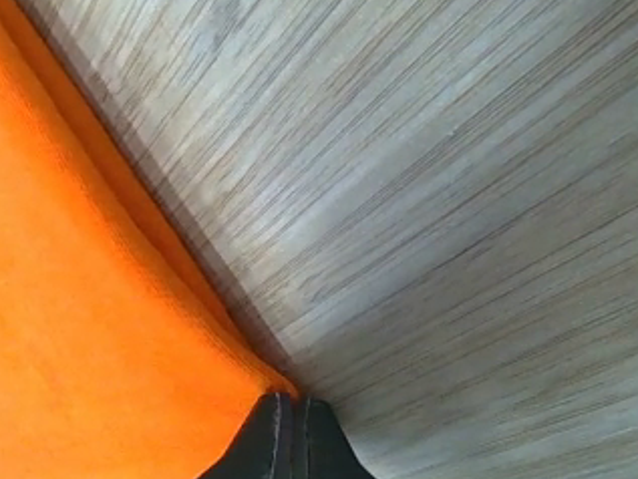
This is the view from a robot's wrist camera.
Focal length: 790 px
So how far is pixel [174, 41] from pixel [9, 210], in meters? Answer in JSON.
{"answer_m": 0.057}
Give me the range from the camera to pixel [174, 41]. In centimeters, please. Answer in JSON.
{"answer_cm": 12.9}
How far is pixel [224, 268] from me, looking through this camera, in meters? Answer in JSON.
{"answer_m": 0.147}
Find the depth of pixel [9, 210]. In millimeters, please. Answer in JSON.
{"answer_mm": 161}
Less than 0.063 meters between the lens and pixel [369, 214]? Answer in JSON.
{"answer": false}
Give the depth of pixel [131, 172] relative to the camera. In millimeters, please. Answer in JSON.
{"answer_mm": 150}
